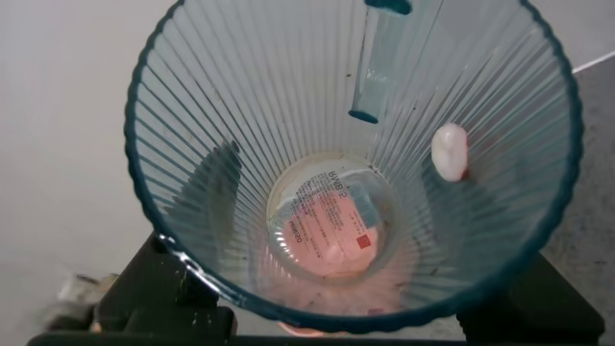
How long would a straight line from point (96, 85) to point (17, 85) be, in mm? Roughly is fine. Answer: 93
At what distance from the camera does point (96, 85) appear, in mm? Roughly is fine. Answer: 350
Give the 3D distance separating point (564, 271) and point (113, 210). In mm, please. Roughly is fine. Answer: 460
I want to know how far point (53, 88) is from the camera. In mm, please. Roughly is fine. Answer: 353
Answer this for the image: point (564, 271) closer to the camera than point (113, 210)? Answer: yes
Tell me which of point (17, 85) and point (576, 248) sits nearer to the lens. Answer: point (576, 248)
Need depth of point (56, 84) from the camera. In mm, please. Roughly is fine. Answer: 351
